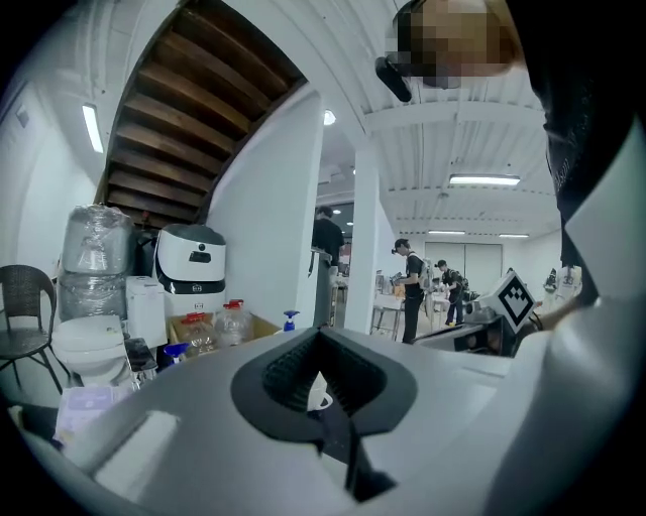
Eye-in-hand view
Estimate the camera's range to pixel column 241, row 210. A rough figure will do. 1.3m
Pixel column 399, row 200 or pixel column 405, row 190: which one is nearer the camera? Pixel column 405, row 190
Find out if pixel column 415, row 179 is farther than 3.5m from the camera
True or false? False
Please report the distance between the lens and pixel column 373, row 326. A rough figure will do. 2.4m
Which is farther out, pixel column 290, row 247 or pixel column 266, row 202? Pixel column 266, row 202
